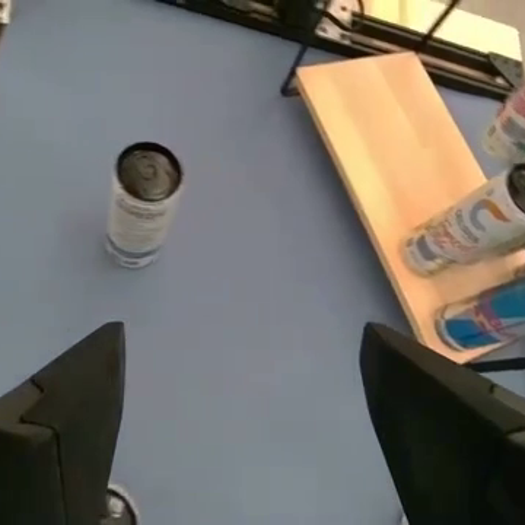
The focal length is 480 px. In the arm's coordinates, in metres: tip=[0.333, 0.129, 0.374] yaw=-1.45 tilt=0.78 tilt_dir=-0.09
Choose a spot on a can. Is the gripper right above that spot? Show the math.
Can: at (149, 174)
Going straight down, the gripper lands at: (138, 433)
Offset right in the picture ≈ -0.014 m (as if seen from straight overhead; perspective puts the point's pixel right of the landing spot)
Offset up in the picture ≈ 0.184 m
Picture right, in the arm's axes = (cos(yaw), sin(yaw)) = (cos(-1.45), sin(-1.45)) = (0.121, -0.993)
Picture up, in the arm's axes = (-sin(yaw), cos(yaw)) = (0.993, 0.121)
Move = offset right × picture right + offset up × picture up = -0.014 × (0.121, -0.993) + 0.184 × (0.993, 0.121) = (0.181, 0.036) m
Target = tip + move = (0.333, 0.129) + (0.181, 0.036) = (0.514, 0.165) m
Distance to move = √(0.181² + 0.036²) = 0.185 m
Lined up (within 0.02 m)? 0.185 ≥ 0.02, so no
